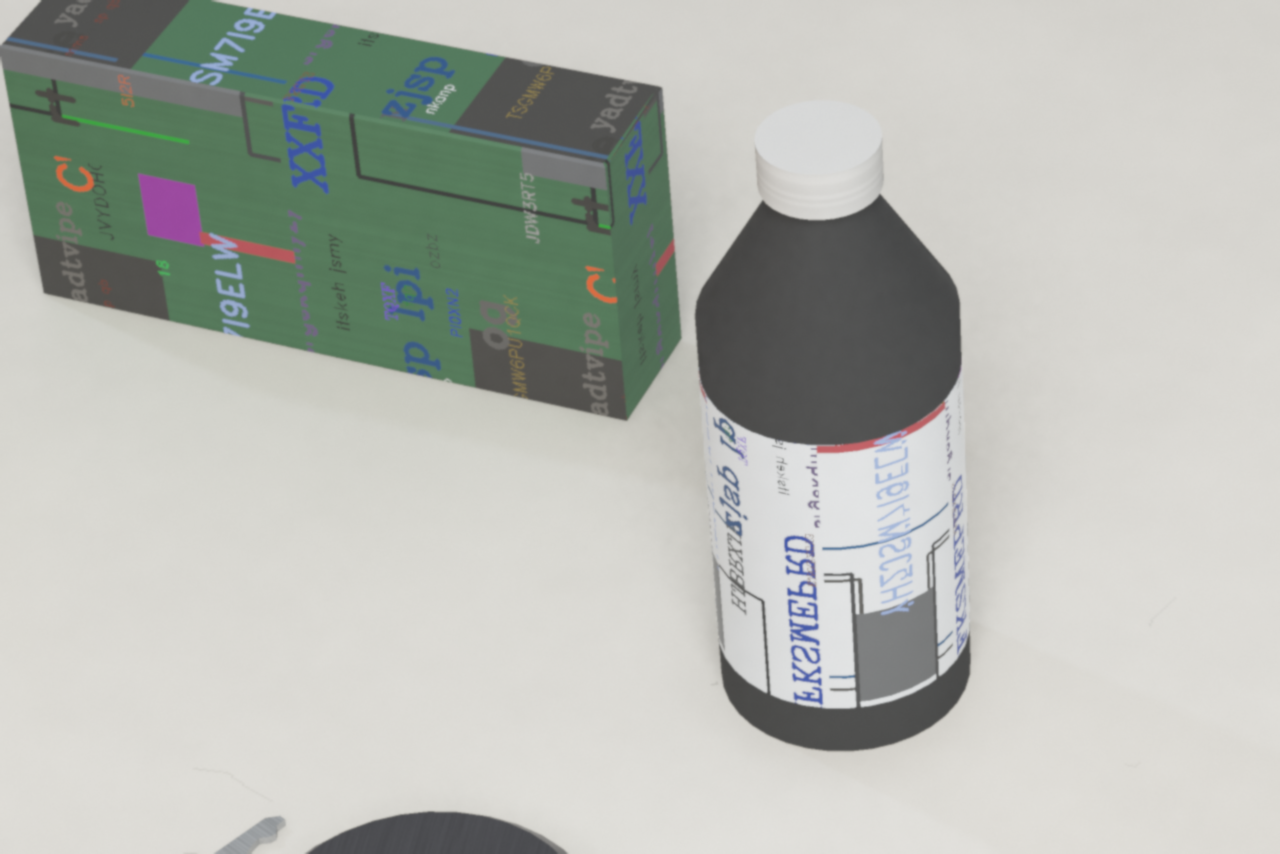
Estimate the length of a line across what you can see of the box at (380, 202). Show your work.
True span ~ 19.0 cm
Edges: (14, 132), (675, 259)
Span in the image = sqrt((675 - 14)**2 + (259 - 132)**2) = 673 px
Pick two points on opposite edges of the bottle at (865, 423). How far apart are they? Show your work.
True span ~ 6.3 cm
Edges: (703, 434), (963, 417)
Span in the image = sqrt((963 - 703)**2 + (434 - 417)**2) = 261 px
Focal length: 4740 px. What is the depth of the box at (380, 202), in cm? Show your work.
Depth = focal length * true span / span in the image = 4740 * 19.0 / 673 = 133.8 cm
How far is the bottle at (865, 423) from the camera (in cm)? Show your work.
Depth = focal length * true span / span in the image = 4740 * 6.3 / 261 = 114.4 cm
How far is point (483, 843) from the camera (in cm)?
112.7
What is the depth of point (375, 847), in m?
1.128
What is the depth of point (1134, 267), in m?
1.342
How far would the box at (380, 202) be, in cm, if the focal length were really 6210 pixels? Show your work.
Depth = focal length * true span / span in the image = 6210 * 19.0 / 673 = 175.3 cm
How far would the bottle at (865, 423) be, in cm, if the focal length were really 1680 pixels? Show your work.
Depth = focal length * true span / span in the image = 1680 * 6.3 / 261 = 40.6 cm
